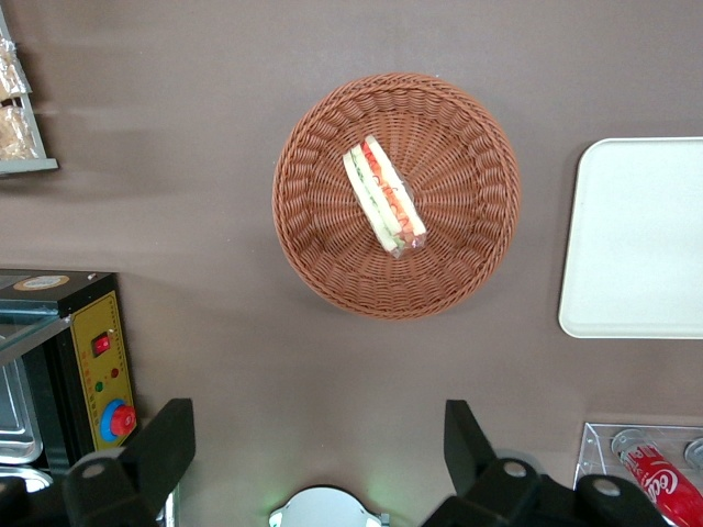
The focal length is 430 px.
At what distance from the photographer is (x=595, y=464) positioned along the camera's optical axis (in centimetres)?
65.5

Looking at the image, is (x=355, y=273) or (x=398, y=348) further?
(x=398, y=348)

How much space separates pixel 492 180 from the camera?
51.0 cm

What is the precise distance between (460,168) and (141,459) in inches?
19.22

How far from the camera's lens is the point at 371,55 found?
512mm

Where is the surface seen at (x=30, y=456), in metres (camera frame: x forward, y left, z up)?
(0.581, 0.444, -0.256)

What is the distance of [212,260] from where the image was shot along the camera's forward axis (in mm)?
602

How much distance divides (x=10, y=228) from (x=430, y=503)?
2.520 ft

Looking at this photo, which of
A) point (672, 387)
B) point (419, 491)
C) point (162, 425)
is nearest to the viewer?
point (162, 425)

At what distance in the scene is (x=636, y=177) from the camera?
1.738 ft

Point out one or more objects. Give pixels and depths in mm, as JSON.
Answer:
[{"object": "basket", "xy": [330, 264], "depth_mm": 569}, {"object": "tray", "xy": [637, 236], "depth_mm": 551}, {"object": "yellow control panel", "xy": [105, 369], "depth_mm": 591}]

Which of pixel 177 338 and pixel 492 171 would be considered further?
pixel 177 338

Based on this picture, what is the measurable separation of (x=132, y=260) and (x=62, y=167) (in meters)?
0.153

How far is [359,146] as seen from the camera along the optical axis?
1.669 ft

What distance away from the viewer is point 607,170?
0.530 meters

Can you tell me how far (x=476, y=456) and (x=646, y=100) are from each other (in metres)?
0.563

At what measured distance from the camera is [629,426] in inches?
24.91

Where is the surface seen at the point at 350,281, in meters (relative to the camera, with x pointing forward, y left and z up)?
(0.571, 0.005, -0.017)
